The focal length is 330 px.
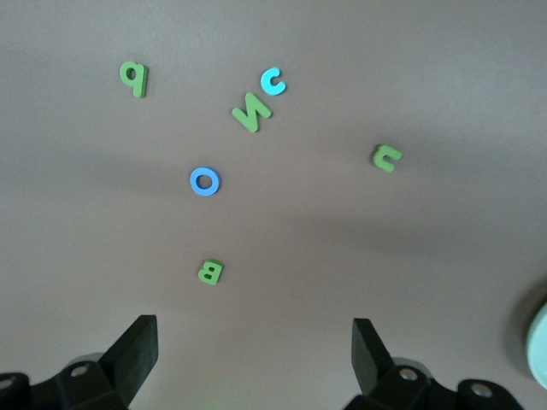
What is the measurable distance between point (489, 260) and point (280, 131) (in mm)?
296

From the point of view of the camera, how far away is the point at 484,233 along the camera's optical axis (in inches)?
15.20

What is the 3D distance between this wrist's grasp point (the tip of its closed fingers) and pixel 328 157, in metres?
0.241

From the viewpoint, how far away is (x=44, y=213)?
0.403 meters

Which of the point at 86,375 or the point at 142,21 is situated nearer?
the point at 86,375

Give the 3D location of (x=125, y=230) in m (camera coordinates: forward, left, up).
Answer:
(0.405, 0.185, -0.026)

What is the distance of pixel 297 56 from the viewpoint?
0.330 m

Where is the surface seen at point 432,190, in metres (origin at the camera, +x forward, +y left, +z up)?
(0.371, -0.176, 0.021)

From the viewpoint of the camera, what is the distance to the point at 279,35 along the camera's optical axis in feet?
1.065

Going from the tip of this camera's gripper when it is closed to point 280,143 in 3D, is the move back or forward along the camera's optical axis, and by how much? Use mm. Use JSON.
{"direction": "forward", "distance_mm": 196}

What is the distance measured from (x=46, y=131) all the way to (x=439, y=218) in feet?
1.501

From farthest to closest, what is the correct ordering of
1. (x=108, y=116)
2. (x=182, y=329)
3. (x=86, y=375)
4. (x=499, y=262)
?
(x=182, y=329) → (x=499, y=262) → (x=108, y=116) → (x=86, y=375)

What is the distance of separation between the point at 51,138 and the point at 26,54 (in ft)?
0.284

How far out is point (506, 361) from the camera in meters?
0.447

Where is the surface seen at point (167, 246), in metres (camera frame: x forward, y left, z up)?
(0.410, 0.135, -0.047)

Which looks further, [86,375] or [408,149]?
[408,149]

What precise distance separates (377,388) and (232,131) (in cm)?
30.4

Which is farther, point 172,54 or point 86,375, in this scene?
point 172,54

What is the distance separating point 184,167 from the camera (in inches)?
14.75

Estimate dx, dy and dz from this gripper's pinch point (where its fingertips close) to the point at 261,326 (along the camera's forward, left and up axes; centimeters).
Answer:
(28.2, 1.0, -9.7)

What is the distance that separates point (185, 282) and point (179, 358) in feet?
0.423

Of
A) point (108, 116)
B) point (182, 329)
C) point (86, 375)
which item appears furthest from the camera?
point (182, 329)

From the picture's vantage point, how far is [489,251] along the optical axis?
0.393m

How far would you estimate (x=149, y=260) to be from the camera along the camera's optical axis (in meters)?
0.418

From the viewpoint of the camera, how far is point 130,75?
343 mm

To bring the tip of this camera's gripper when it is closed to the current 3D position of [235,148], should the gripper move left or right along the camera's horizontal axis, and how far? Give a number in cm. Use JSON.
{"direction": "left", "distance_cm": 3.4}

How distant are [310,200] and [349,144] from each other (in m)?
0.075
